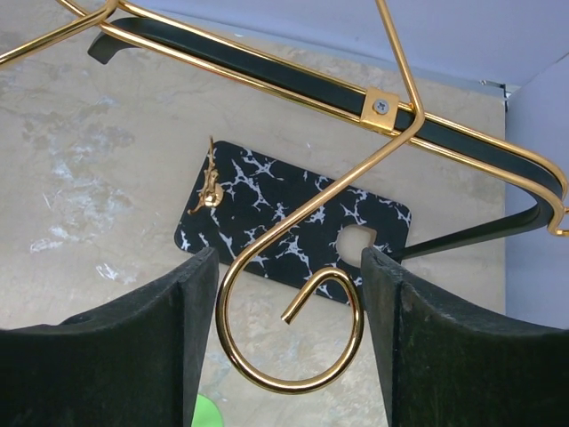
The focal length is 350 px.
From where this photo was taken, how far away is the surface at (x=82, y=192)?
about 403 millimetres
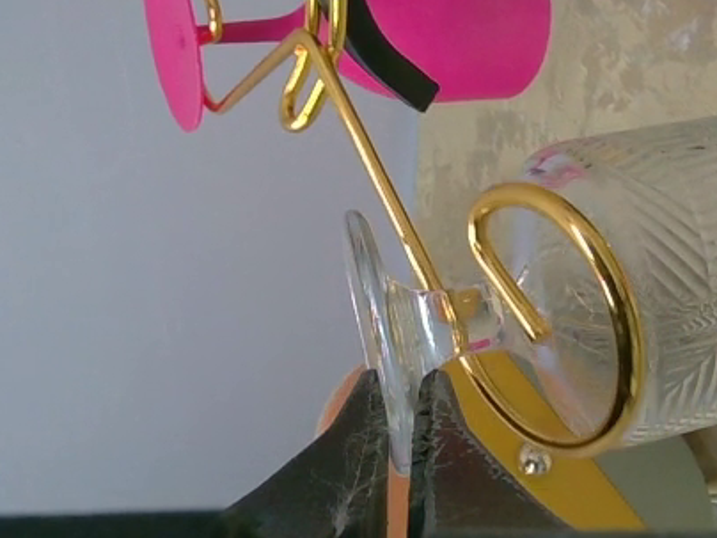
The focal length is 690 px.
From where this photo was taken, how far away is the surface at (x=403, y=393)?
about 127 millimetres
